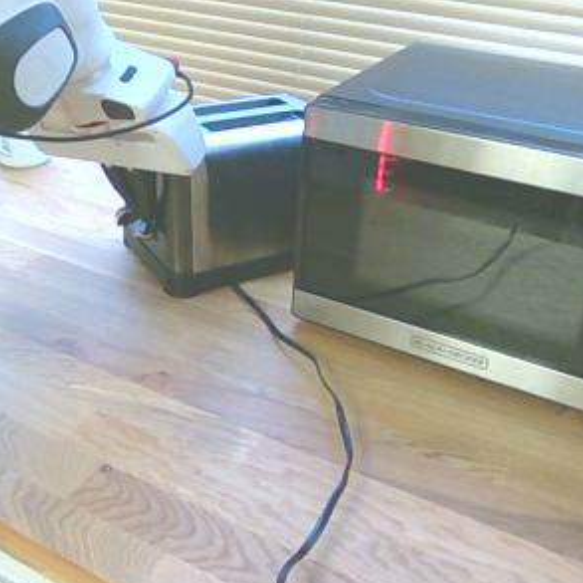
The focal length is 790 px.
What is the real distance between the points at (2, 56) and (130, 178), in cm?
24.6
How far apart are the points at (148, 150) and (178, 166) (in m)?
0.032
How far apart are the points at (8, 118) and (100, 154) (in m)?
0.187
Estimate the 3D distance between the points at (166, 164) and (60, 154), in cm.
13.4
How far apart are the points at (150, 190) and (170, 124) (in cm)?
13.5
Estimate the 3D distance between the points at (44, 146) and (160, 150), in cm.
15.2
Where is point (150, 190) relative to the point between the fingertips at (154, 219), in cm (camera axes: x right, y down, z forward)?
0.0, -2.8, -4.6
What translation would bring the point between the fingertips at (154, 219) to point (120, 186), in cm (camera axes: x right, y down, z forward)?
-3.2, -3.2, -4.5
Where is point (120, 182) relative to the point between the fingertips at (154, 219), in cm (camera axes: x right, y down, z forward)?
-3.1, -3.6, -5.1
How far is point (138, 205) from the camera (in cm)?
84.2
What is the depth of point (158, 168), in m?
0.756
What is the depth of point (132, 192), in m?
0.825
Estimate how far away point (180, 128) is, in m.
0.709
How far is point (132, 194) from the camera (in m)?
0.828
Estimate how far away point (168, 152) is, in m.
0.729
